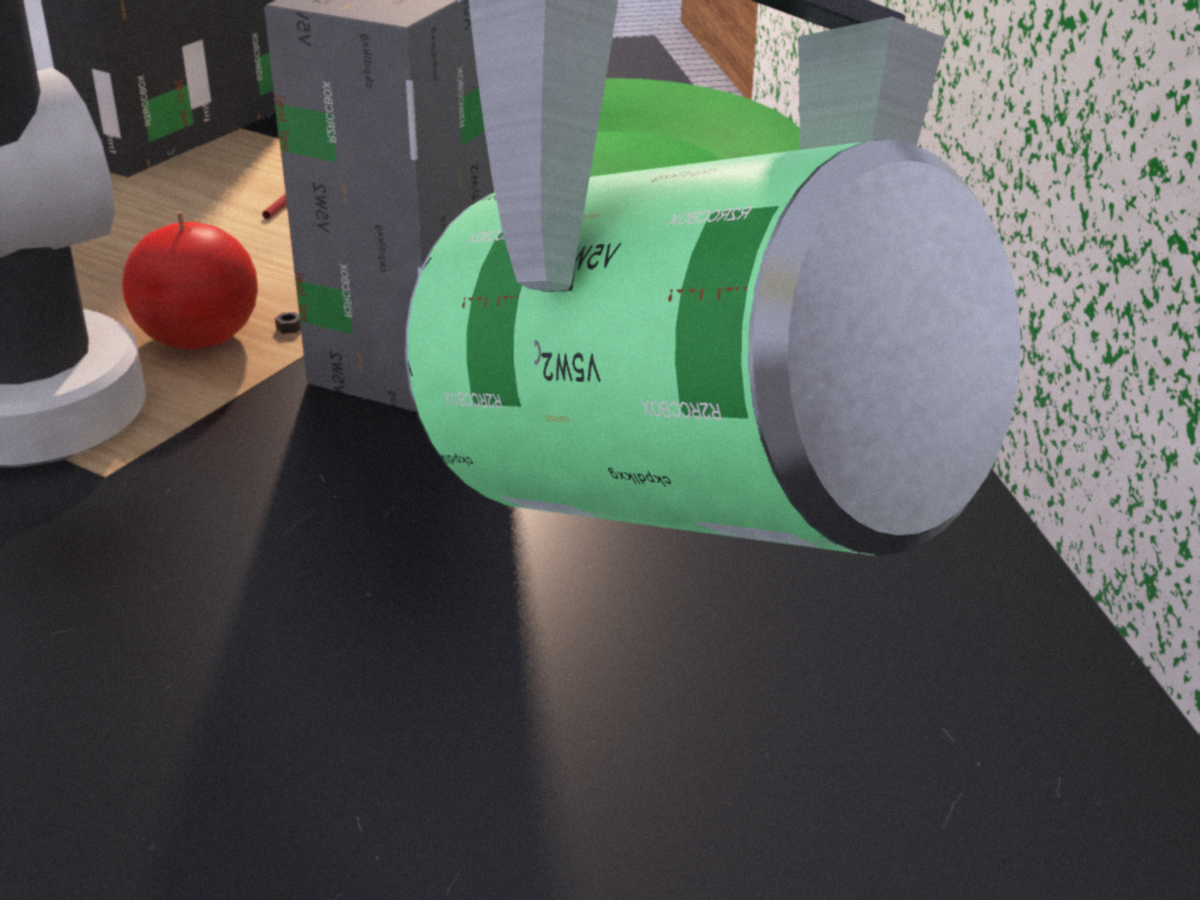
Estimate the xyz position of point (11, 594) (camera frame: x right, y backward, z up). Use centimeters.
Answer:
(-25.0, -63.9, -6.1)

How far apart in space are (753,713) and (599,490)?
307mm

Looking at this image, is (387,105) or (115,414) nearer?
(387,105)

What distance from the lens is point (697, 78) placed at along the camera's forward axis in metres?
3.157

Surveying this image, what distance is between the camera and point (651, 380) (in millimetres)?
264

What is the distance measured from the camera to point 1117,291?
0.776 m

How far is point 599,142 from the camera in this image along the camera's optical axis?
3.494 feet

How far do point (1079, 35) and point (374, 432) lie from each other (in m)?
0.420

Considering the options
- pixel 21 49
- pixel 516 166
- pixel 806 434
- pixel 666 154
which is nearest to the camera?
pixel 806 434

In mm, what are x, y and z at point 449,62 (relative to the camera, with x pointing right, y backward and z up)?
(-70, -695, 179)

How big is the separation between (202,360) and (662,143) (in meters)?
0.401

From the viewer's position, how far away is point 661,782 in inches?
21.67

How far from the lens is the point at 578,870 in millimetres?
515

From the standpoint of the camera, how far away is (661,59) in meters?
1.231

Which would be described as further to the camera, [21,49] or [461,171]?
[461,171]

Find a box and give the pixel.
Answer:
[371,170]

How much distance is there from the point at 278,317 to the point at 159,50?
0.926 ft

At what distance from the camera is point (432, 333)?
314 mm
